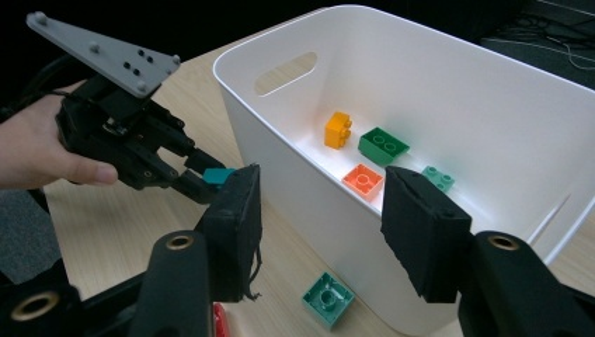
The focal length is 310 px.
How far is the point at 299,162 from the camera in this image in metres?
0.187

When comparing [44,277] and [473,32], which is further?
[473,32]

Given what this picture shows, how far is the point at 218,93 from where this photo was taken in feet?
1.548

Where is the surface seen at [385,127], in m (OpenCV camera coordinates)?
(0.106, -0.049, 0.367)

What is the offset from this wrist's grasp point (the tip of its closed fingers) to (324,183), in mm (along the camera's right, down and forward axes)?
(7, 2, 63)

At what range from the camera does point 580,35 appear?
1736mm

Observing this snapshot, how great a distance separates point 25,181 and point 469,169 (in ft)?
1.283

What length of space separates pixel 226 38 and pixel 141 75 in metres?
0.720

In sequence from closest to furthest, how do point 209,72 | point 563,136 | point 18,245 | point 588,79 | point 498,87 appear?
point 563,136 → point 498,87 → point 209,72 → point 18,245 → point 588,79

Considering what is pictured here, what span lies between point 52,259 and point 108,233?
2.981ft

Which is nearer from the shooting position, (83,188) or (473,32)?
(83,188)

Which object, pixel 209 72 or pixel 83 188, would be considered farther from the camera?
pixel 209 72

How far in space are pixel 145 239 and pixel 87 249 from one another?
0.058m

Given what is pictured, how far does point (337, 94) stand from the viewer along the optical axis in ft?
1.241

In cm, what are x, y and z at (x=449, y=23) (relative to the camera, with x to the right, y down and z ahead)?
(76.9, -72.9, 152.3)

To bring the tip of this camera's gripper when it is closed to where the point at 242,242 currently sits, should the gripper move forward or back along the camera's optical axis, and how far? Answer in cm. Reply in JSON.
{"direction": "back", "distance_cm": 4.0}

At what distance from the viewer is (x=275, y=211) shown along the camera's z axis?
12.82 inches

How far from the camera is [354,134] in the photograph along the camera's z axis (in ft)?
1.274

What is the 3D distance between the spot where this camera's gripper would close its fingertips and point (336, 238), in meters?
0.115

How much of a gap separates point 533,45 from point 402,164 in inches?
76.22

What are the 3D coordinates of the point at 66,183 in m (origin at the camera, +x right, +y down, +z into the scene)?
(-0.280, 0.019, 0.368)

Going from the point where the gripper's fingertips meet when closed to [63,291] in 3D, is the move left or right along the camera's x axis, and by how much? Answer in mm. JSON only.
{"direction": "left", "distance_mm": 52}

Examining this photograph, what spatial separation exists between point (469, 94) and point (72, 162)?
33.0 cm

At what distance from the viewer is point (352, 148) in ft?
1.232

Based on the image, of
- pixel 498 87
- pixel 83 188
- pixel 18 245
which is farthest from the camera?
pixel 18 245

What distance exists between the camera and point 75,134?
0.219m

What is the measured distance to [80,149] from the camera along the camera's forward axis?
0.226 m
